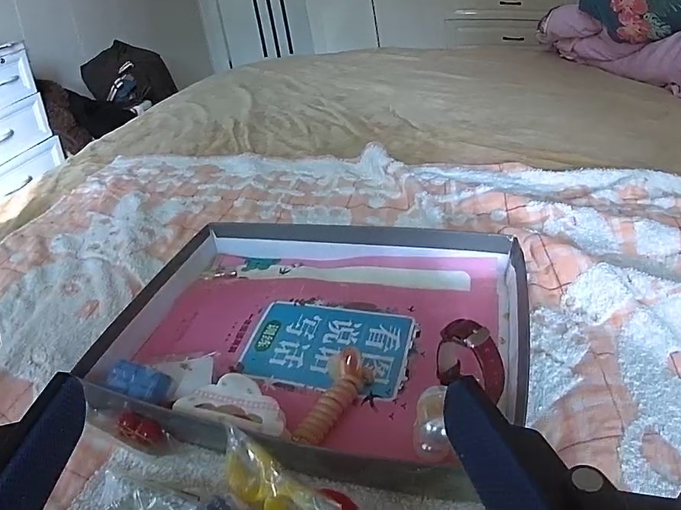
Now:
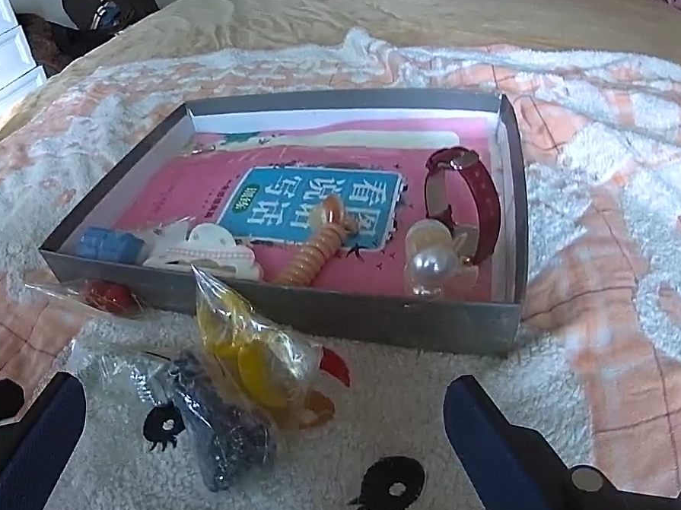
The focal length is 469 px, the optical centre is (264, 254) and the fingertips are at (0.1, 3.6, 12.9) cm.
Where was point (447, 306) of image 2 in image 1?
[451, 470]
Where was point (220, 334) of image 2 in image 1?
[248, 482]
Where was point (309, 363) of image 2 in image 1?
out of view
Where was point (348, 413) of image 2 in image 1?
out of view
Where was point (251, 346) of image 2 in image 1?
[277, 498]
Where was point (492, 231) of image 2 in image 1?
[496, 394]
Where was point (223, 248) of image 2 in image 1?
[250, 398]
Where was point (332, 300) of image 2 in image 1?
[350, 459]
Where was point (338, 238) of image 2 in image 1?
[355, 388]
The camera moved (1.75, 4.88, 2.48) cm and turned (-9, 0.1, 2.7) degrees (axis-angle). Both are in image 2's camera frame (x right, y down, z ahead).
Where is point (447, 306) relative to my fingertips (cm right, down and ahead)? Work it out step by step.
Match in image 1: (451, 470)
Lens distortion: too large to triangulate
Estimated depth ≈ 19.7 cm
Right of the camera ≈ 8.1 cm
Down from the camera ≈ 2.4 cm
Offset = (right, down, depth) − fingertips = (8.1, 2.4, 19.7) − (0.1, 3.6, 12.9) = (8.0, -1.2, 6.8) cm
Between the fingers? no
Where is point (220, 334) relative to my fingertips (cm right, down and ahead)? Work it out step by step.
Match in image 1: (248, 482)
Lens distortion: too large to triangulate
Estimated depth ≈ 22.9 cm
Right of the camera = (x − centre x) × depth / focal length = (220 − 264) × 22.9 / 469 = -2.1 cm
Down from the camera = (y − centre y) × depth / focal length = (334 − 254) × 22.9 / 469 = 3.9 cm
Offset = (right, down, depth) − fingertips = (-2.1, 3.9, 22.9) − (0.1, 3.6, 12.9) = (-2.2, 0.3, 10.0) cm
Between the fingers? no
